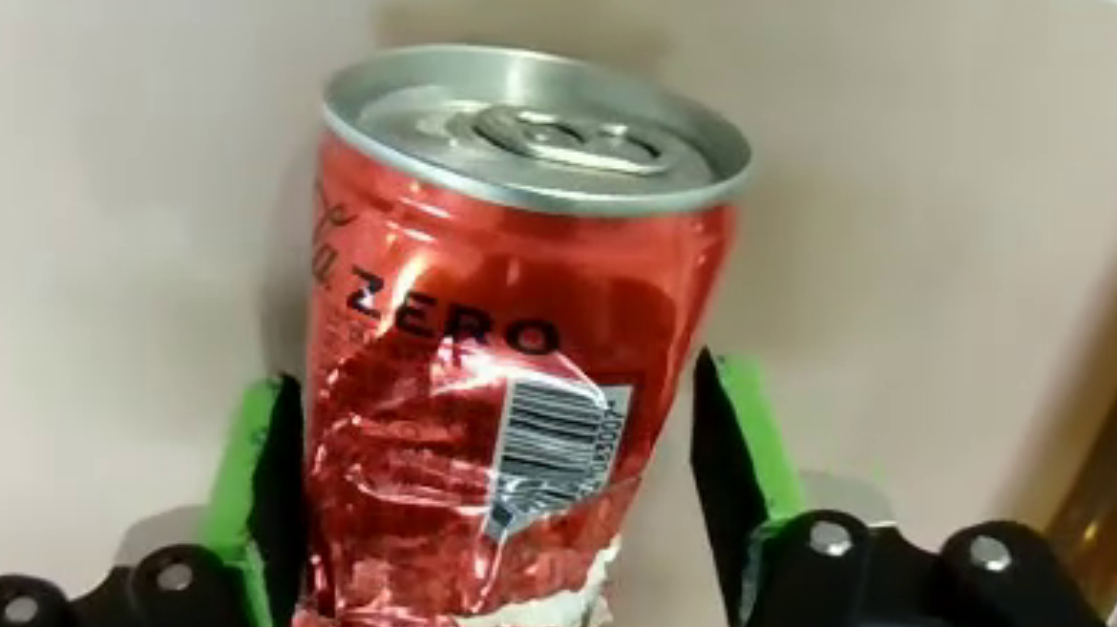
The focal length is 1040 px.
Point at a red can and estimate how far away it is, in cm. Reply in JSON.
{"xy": [519, 216], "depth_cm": 11.0}
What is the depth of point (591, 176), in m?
0.12
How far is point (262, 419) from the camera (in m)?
0.13
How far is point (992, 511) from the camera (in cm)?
18.0
